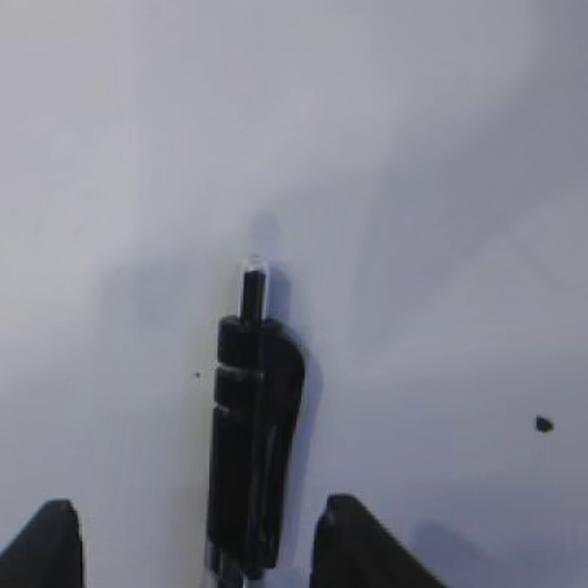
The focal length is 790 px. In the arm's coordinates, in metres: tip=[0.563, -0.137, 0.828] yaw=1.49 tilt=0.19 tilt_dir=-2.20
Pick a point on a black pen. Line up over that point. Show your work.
Black pen: pixel (247, 484)
Spot straight below the gripper: (211, 449)
Error right in the picture ≈ 0.007 m
Error up in the picture ≈ -0.006 m
Picture right, in the arm's axes = (cos(yaw), sin(yaw)) = (cos(1.49), sin(1.49)) = (0.081, 0.997)
Picture up, in the arm's axes = (-sin(yaw), cos(yaw)) = (-0.997, 0.081)
Move = error right × picture right + error up × picture up = 0.007 × (0.081, 0.997) + (-0.006) × (-0.997, 0.081) = (0.007, 0.006) m
Target = tip + move = (0.563, -0.137) + (0.007, 0.006) = (0.570, -0.131) m
Distance to move = √(0.007² + 0.006²) = 0.009 m
Already lined up (within 0.02 m)? 0.009 < 0.02, so yes
